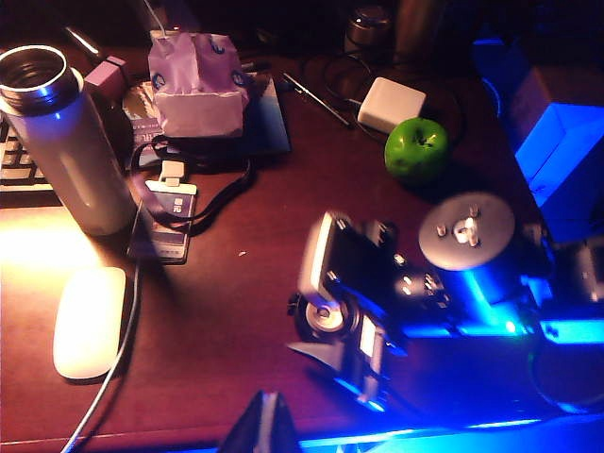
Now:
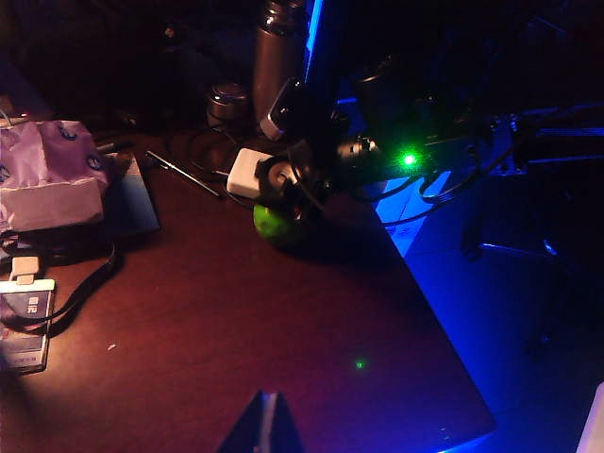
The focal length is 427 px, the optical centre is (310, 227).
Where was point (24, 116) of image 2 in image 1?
[176, 29]
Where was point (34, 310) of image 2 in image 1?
[179, 210]
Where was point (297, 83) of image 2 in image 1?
moved
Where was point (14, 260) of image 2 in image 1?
[164, 162]
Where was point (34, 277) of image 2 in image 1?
[180, 181]
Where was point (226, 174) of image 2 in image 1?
[358, 102]
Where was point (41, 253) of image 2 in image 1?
[187, 160]
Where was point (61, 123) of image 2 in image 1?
[211, 36]
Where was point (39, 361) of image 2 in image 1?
[181, 255]
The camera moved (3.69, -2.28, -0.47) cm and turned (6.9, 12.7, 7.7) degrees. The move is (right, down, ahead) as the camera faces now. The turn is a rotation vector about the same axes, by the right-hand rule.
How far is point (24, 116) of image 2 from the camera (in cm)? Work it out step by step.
Same point in image 1: (176, 29)
Lens distortion: small
With the camera's turn undone = (176, 29) rotated by (-6.9, -12.7, -7.7) degrees = (47, 98)
Parallax in x = 47 - 24 = 23 px
Pixels from centre = 47 - 310 = -263 px
Depth = (focal length * move right - pixels from centre * move ahead) / parallax = (427 * 3.69 - (-263) * (-0.47)) / 23 = (1575.63 - 123.61) / 23 = 1452.02 / 23 = 63.1 cm
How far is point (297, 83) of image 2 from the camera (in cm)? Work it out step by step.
Same point in image 1: it moved, so can't triangulate
Depth by eye ~ 44.2 cm
